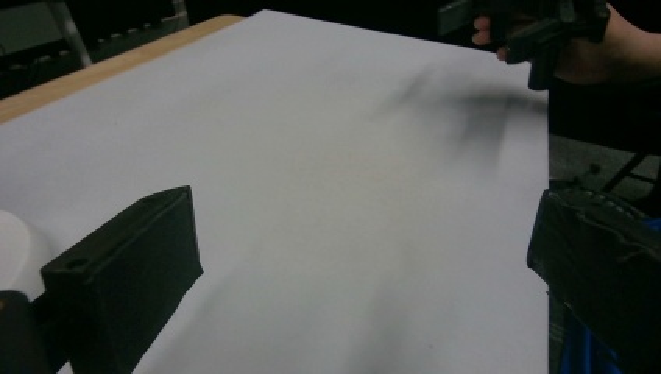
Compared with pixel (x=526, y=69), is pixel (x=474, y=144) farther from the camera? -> no
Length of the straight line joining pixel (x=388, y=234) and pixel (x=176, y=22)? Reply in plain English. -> The vector from pixel (x=388, y=234) to pixel (x=176, y=22) has a length of 247.7 centimetres.
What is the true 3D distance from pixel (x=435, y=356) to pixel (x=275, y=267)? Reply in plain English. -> A straight line from pixel (x=435, y=356) to pixel (x=275, y=267) would be 11.2 centimetres long.
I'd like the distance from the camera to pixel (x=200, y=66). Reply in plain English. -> The range from the camera to pixel (x=200, y=66) is 45.3 centimetres.
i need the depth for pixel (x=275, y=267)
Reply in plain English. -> In this image, the depth of pixel (x=275, y=267) is roughly 22.8 centimetres.
